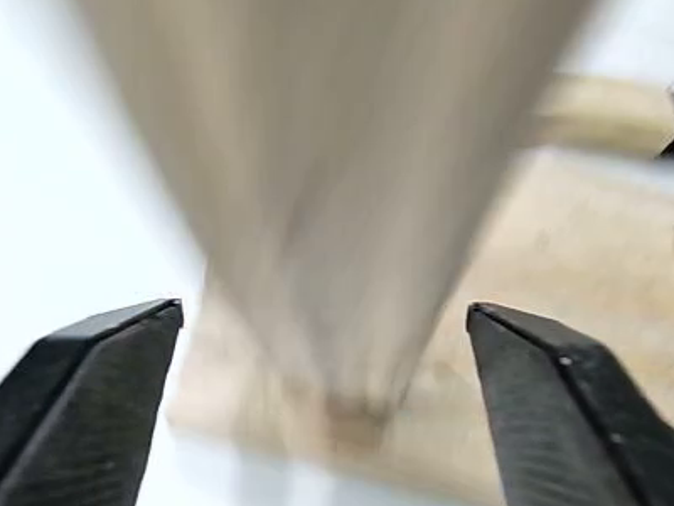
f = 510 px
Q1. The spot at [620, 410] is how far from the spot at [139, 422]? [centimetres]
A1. 7.0 cm

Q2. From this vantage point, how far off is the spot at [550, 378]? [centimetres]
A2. 6.8 cm

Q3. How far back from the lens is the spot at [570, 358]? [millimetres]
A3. 68 mm

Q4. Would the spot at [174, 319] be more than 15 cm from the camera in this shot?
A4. No

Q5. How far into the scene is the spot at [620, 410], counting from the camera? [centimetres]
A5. 6.0 cm

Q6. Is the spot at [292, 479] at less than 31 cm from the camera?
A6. Yes

